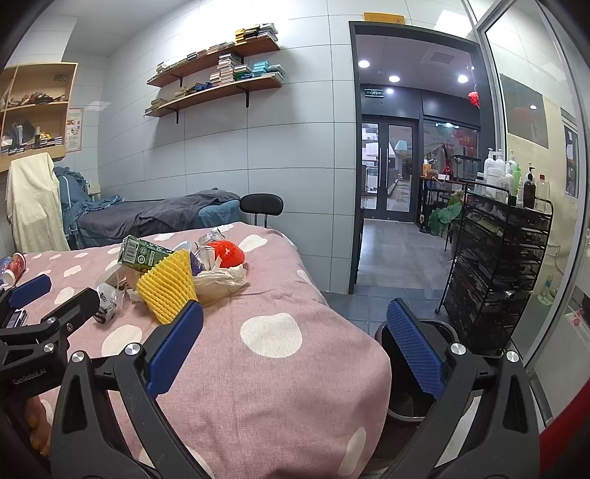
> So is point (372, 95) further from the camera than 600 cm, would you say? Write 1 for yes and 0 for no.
0
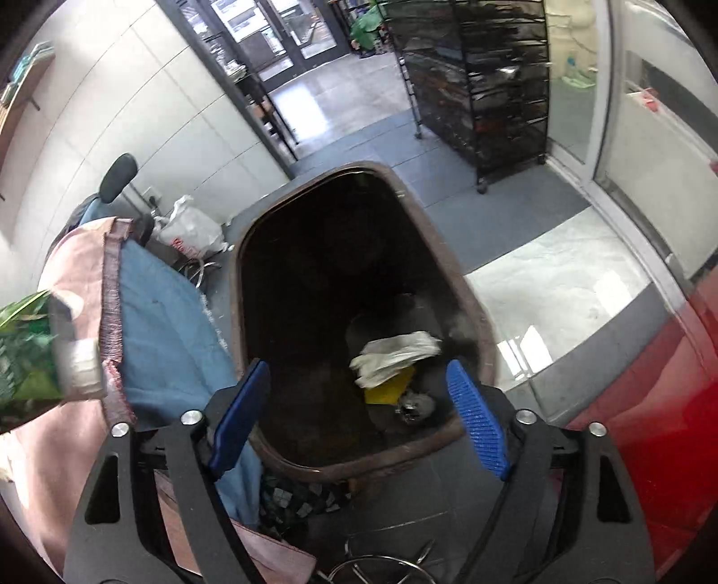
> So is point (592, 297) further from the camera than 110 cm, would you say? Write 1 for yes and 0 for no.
0
